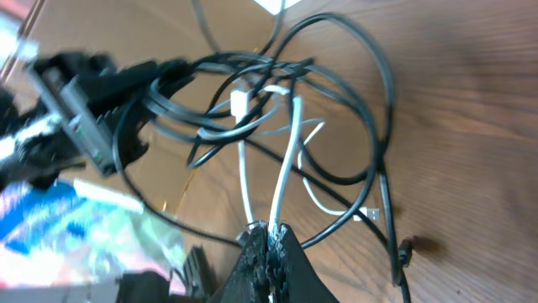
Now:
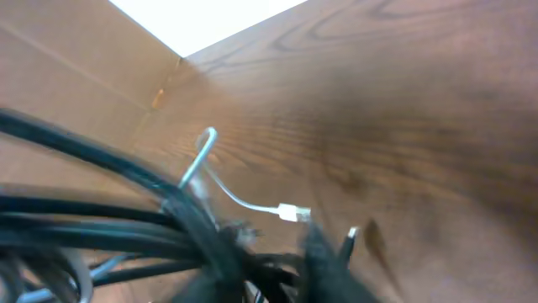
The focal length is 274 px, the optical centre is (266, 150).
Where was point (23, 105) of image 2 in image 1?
hidden
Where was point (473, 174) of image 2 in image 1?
out of view
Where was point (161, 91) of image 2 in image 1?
[256, 48]
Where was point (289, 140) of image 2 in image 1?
[366, 89]
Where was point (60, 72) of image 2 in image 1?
[177, 37]
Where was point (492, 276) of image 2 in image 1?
[528, 203]
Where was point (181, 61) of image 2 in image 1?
[272, 19]
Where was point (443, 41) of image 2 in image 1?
out of view
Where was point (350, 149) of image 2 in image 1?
[420, 95]
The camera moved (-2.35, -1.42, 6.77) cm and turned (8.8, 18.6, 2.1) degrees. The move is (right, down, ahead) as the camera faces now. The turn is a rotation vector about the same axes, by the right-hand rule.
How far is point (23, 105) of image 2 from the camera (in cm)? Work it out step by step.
In image 1: hidden, so can't triangulate
Estimated depth ≈ 67.4 cm
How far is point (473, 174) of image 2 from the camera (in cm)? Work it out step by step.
In image 1: out of view, so can't triangulate
Estimated depth ≈ 20.7 cm
